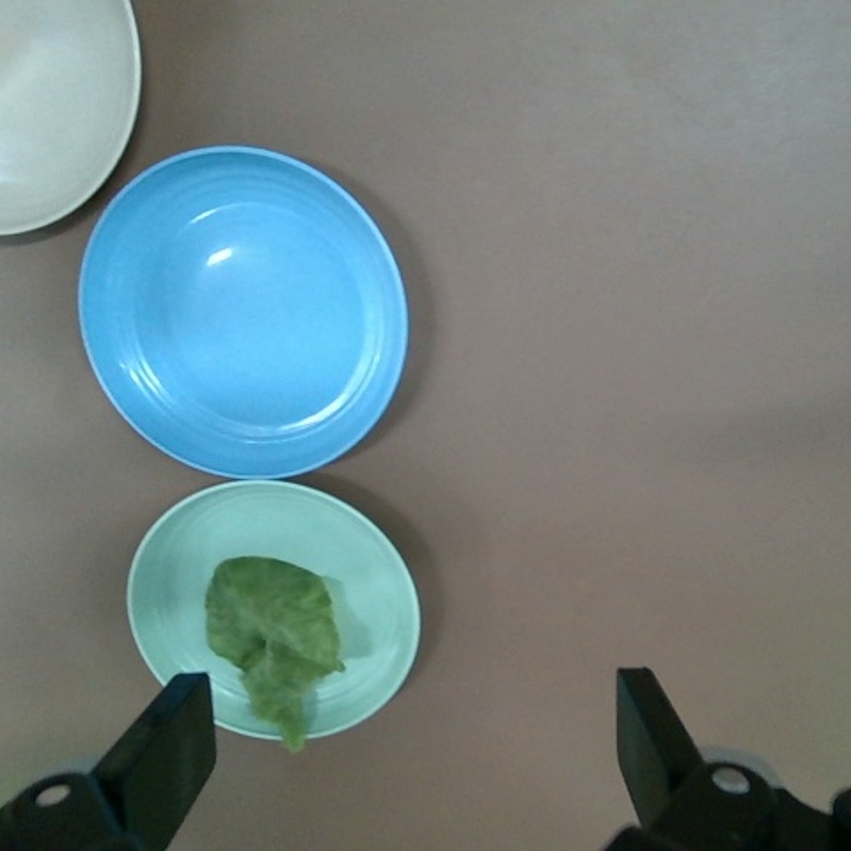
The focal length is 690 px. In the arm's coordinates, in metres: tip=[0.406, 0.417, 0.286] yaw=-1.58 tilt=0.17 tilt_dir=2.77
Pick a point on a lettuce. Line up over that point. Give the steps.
Lettuce: at (272, 648)
Where the gripper would land: (467, 400)
Offset right in the picture ≈ -0.132 m
Offset up in the picture ≈ -0.166 m
Picture right, in the arm's axes = (cos(yaw), sin(yaw)) = (cos(-1.58), sin(-1.58)) = (-0.009, -1.000)
Picture up, in the arm's axes = (-sin(yaw), cos(yaw)) = (1.000, -0.009)
Move = offset right × picture right + offset up × picture up = -0.132 × (-0.009, -1.000) + (-0.166) × (1.000, -0.009) = (-0.165, 0.133) m
Target = tip + move = (0.406, 0.417) + (-0.165, 0.133) = (0.241, 0.550) m
Distance to move = √((-0.165)² + 0.133²) = 0.212 m
Already lined up (within 0.02 m)? 0.212 ≥ 0.02, so no
